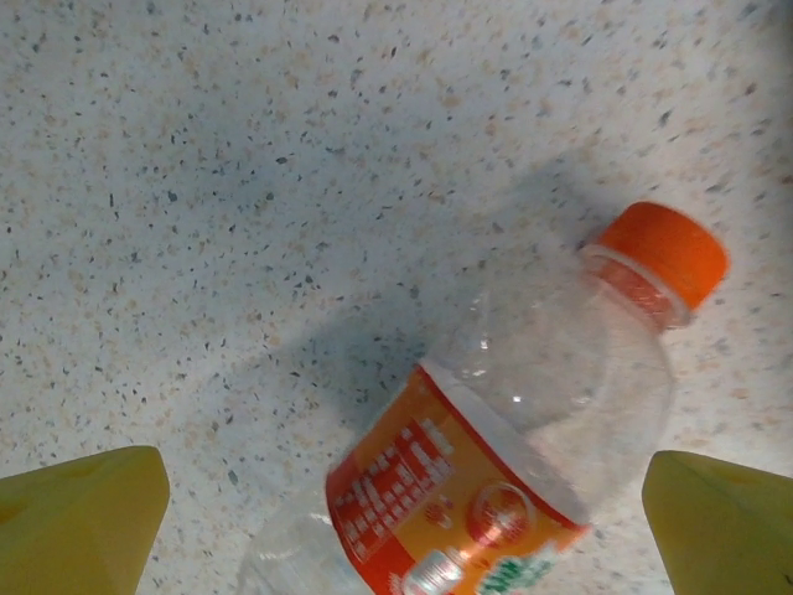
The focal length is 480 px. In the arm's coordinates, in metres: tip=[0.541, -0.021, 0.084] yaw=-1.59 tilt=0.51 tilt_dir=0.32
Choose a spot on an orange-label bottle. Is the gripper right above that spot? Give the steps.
Orange-label bottle: at (434, 517)
Spot straight below the gripper: (417, 446)
Error right in the picture ≈ 0.004 m
Error up in the picture ≈ -0.013 m
Picture right, in the arm's axes = (cos(yaw), sin(yaw)) = (cos(-1.59), sin(-1.59)) = (-0.019, -1.000)
Picture up, in the arm's axes = (-sin(yaw), cos(yaw)) = (1.000, -0.019)
Move = error right · picture right + error up · picture up = 0.004 · (-0.019, -1.000) + (-0.013) · (1.000, -0.019) = (-0.013, -0.004) m
Goal = tip + move = (0.541, -0.021) + (-0.013, -0.004) = (0.528, -0.025) m
Distance to move = √((-0.013)² + (-0.004)²) = 0.014 m
Lined up (within 0.02 m)? 0.014 < 0.02, so yes
